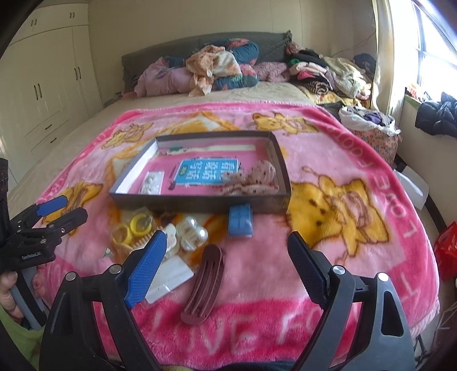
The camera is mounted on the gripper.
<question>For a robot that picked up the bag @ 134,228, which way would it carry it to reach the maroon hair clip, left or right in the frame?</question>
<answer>right</answer>
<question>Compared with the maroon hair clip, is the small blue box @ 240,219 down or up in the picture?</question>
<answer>up</answer>
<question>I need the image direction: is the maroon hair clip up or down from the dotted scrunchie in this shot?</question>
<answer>down</answer>
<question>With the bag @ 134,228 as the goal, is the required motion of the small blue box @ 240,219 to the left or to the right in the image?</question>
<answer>left</answer>
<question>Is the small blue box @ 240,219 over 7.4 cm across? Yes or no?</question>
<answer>No</answer>
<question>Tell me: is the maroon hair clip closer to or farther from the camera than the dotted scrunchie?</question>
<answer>closer</answer>
